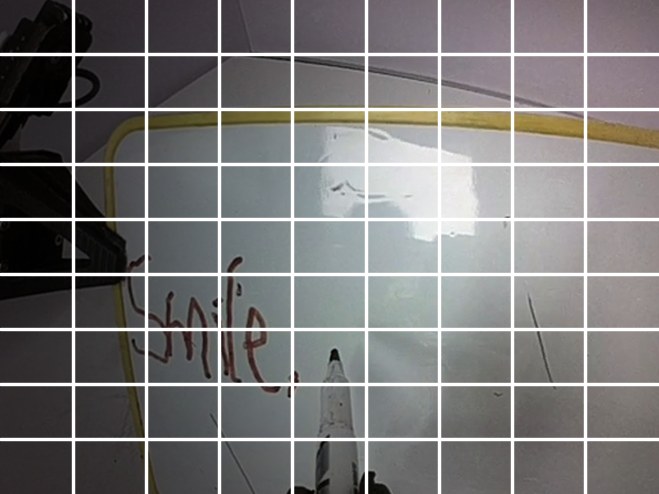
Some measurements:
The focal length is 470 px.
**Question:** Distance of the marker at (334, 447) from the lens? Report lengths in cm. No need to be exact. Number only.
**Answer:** 10

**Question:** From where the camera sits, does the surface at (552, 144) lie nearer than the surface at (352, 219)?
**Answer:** Yes

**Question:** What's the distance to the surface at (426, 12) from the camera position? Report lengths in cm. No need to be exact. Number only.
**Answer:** 55

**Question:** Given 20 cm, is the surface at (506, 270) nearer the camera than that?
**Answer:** Yes

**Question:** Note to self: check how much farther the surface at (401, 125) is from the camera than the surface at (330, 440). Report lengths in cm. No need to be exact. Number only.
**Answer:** 3

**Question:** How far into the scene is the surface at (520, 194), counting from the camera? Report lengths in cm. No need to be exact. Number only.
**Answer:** 13

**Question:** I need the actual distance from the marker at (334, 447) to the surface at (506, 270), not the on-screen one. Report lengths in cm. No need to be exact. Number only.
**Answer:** 8

